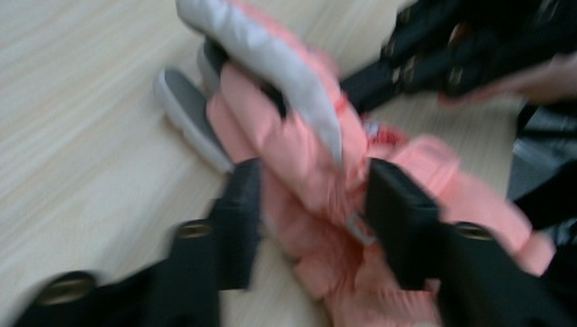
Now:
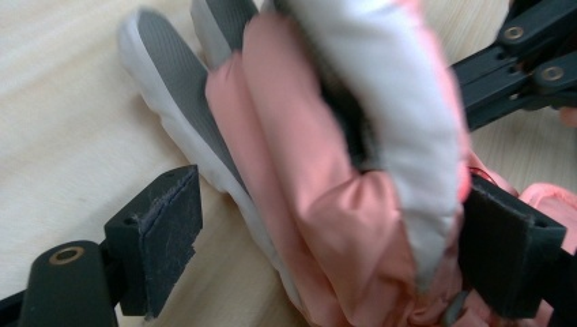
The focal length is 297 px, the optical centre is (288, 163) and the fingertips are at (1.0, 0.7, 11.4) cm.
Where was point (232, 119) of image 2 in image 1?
[226, 127]
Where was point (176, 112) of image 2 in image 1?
[192, 126]
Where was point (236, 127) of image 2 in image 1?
[229, 132]
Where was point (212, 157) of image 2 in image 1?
[217, 153]
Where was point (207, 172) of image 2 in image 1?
[214, 161]
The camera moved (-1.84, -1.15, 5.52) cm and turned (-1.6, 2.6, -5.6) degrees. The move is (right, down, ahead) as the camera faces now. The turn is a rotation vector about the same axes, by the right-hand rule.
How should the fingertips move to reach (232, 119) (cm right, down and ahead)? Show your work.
In image 1: (226, 127)
Lens distortion: small
With the camera's turn undone = (226, 127) rotated by (1.6, -2.6, 5.6) degrees = (216, 112)
Parallax in x = 216 - 232 = -16 px
Pixels from centre = 216 - 288 = -72 px
Depth = (focal length * move right - pixels from centre * move ahead) / parallax = (297 * (-1.84) - (-72) * 5.52) / (-16) = (-546.48 - (-397.44)) / (-16) = -149.04 / (-16) = 9.3 cm
Right of the camera = (x - centre x) * depth / focal length = (232 - 288) * 9.3 / 297 = -1.8 cm
Down from the camera = (y - centre y) * depth / focal length = (119 - 163) * 9.3 / 297 = -1.4 cm
From the fingertips = (right, down, depth) - fingertips = (-1.8, -1.4, 9.3) - (1.0, 0.7, 11.4) = (-2.8, -2.1, -2.1) cm
Between the fingers? no
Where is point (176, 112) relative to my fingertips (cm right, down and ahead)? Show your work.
In image 1: (192, 126)
Lens distortion: small
With the camera's turn undone = (192, 126) rotated by (1.6, -2.6, 5.6) degrees = (181, 107)
Parallax in x = 181 - 176 = 5 px, too small to triangulate
Estimated depth ~ 11.1 cm
Right of the camera = (x - centre x) * depth / focal length = (176 - 288) * 11.1 / 297 = -4.2 cm
Down from the camera = (y - centre y) * depth / focal length = (112 - 163) * 11.1 / 297 = -1.9 cm
From the fingertips = (right, down, depth) - fingertips = (-4.2, -1.9, 11.1) - (1.0, 0.7, 11.4) = (-5.2, -2.6, -0.3) cm
Between the fingers? no
